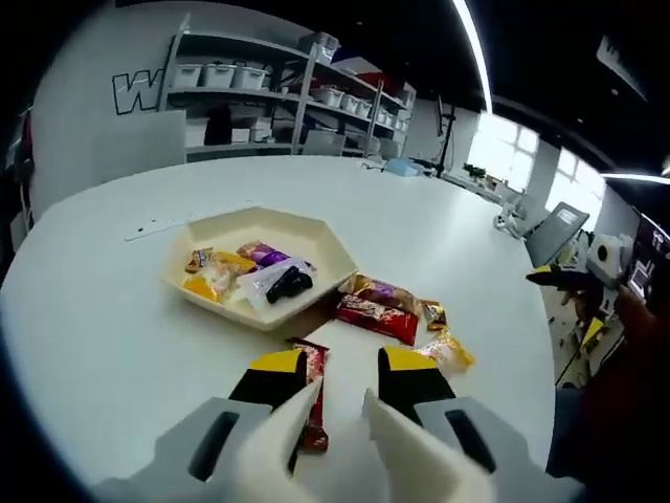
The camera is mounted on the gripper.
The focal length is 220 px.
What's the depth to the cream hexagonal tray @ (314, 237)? 29.9 centimeters
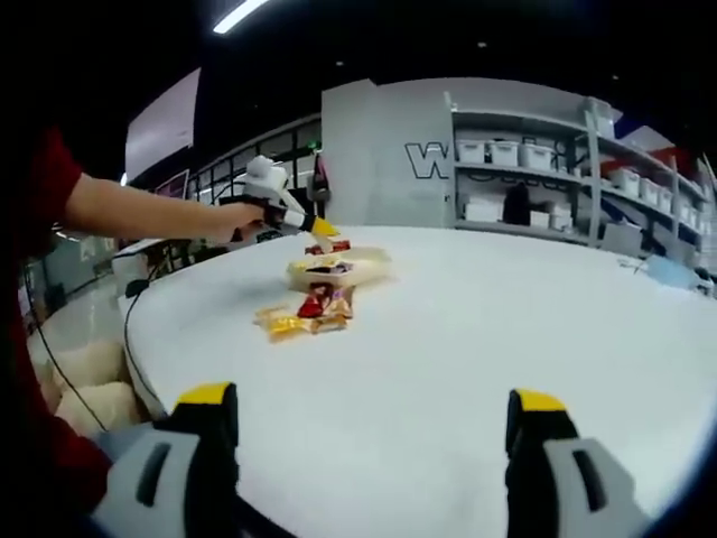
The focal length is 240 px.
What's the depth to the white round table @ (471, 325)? 26.5 centimeters
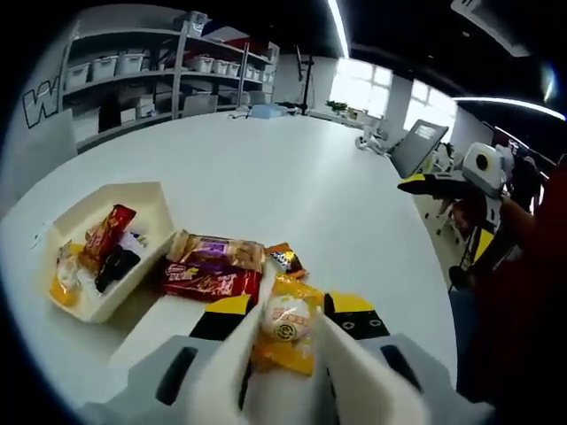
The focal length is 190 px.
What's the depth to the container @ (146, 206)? 19.2 centimeters
